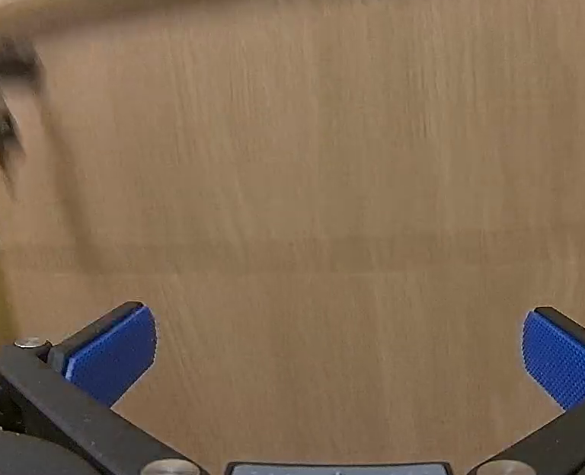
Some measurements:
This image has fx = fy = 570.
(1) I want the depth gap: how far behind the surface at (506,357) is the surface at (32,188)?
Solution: 0.06 meters
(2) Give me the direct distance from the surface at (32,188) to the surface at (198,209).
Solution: 0.12 meters
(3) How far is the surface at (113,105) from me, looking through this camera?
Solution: 0.30 meters
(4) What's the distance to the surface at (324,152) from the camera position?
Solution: 0.27 meters
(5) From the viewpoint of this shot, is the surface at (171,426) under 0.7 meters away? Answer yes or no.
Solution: yes
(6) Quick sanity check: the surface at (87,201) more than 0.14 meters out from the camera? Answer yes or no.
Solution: yes
